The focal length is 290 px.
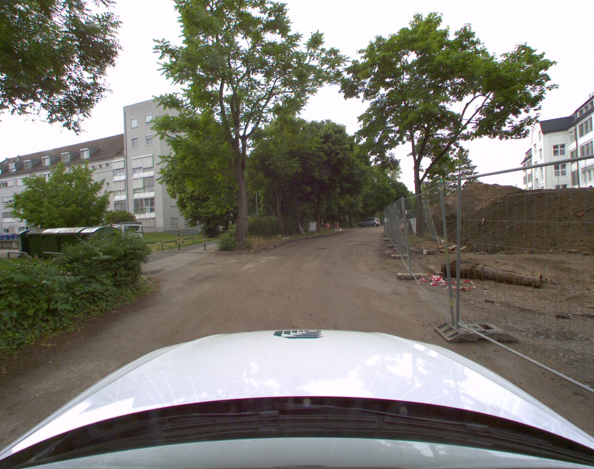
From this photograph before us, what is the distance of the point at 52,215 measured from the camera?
1085 inches

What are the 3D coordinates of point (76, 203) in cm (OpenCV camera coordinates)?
(-2307, -324, 2998)

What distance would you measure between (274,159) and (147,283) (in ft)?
27.1

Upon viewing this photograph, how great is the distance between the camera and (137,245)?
6.11m

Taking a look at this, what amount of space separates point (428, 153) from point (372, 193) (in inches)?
1705

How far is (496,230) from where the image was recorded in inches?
503

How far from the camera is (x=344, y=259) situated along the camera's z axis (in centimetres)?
1084

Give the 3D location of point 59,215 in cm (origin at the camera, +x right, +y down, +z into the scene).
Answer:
(-2462, -194, 2967)

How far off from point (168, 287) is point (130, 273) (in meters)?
0.99

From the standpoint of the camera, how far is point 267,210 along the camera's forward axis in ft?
81.5

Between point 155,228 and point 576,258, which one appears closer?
point 576,258

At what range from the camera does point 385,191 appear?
61.5 metres

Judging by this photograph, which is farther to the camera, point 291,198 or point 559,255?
point 291,198

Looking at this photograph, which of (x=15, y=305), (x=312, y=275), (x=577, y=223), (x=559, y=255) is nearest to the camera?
(x=15, y=305)

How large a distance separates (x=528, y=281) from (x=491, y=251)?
617cm

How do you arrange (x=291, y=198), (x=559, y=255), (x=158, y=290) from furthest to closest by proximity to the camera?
(x=291, y=198) > (x=559, y=255) > (x=158, y=290)

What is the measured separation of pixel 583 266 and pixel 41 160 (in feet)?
240

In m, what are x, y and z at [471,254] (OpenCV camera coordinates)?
(6.11, 0.68, 10.41)

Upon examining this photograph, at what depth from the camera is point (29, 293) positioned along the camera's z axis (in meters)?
3.84

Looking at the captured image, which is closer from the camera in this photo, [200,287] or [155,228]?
[200,287]

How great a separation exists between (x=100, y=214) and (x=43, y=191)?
5407 mm

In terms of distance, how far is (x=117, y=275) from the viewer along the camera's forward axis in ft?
19.1

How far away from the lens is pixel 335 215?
1757 inches
